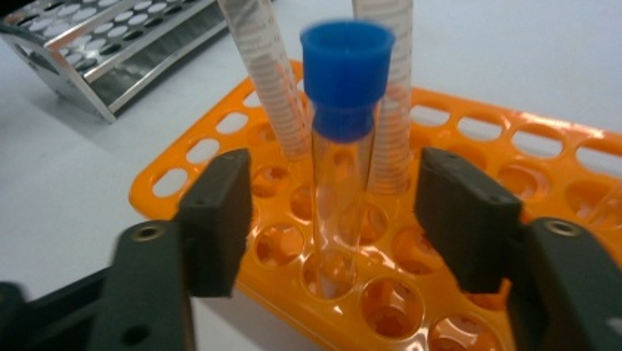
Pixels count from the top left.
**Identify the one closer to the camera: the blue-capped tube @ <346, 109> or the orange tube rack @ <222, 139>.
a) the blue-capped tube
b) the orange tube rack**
a

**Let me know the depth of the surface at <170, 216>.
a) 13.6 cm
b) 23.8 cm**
a

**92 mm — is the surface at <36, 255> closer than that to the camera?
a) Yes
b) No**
b

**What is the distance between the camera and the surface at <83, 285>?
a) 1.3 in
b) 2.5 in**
b

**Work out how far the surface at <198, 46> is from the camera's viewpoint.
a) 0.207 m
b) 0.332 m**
b

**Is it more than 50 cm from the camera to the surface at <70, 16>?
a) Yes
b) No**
b

